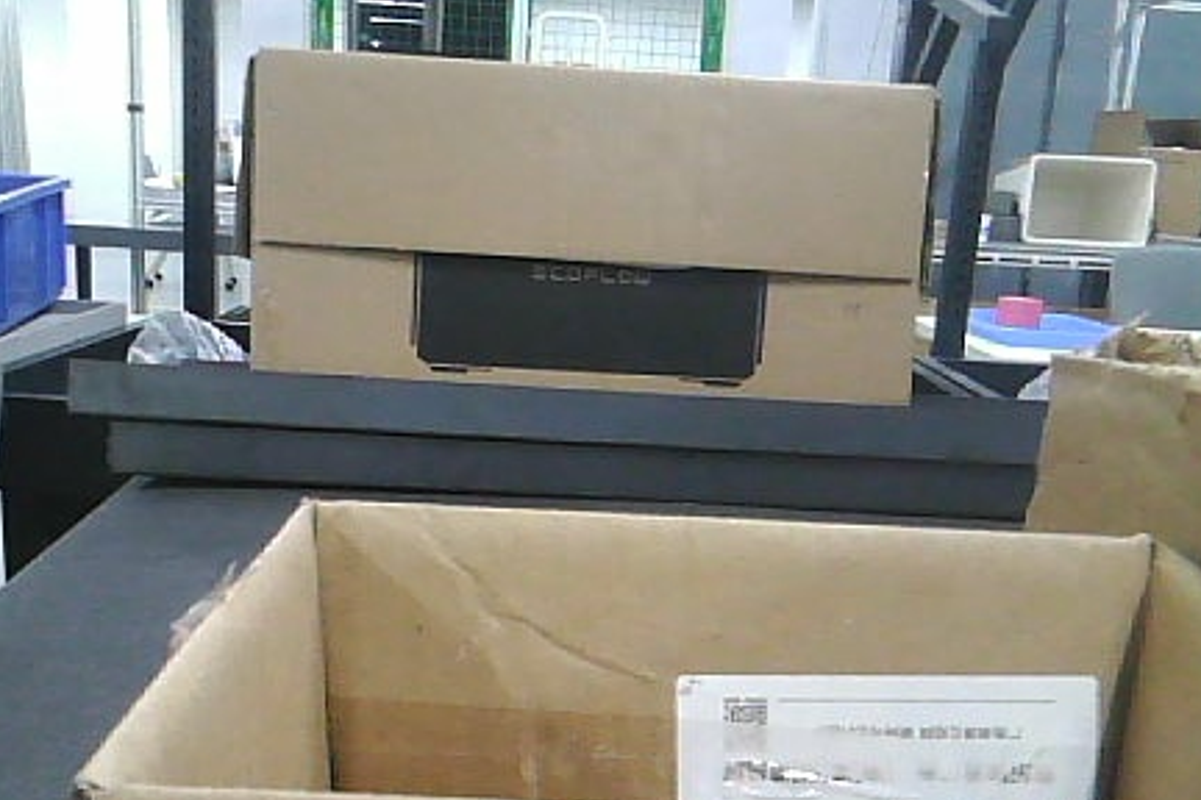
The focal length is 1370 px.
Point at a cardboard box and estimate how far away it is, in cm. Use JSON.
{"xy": [515, 226], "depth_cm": 95.2}
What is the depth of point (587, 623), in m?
0.379
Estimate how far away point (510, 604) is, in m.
0.376
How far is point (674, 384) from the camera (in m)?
1.010
